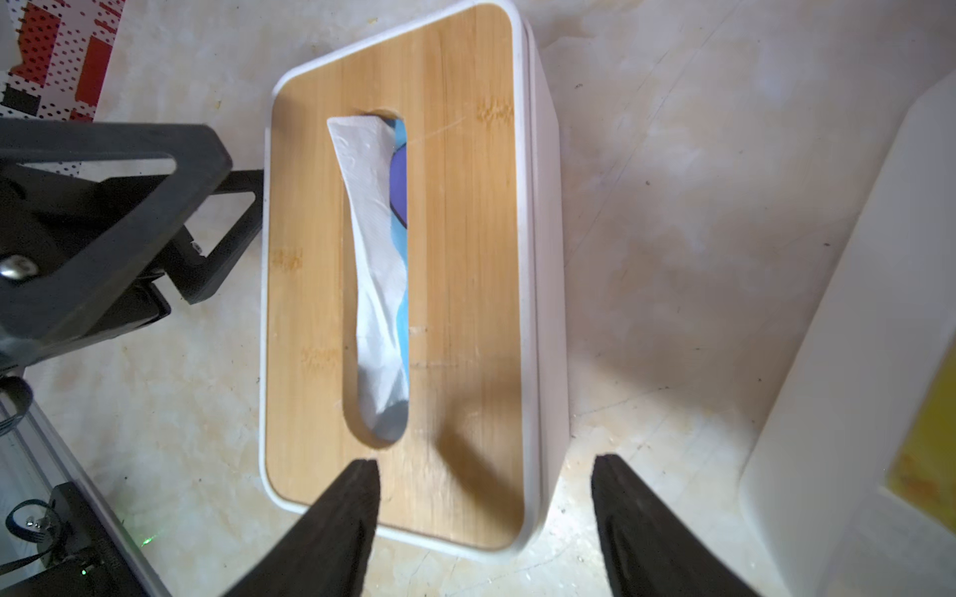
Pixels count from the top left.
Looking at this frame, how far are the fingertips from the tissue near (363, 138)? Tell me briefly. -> The fingertips are 4.8 inches from the tissue near (363, 138).
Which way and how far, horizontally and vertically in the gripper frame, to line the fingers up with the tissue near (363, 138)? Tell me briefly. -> Go 1.8 inches to the left and 3.2 inches up.
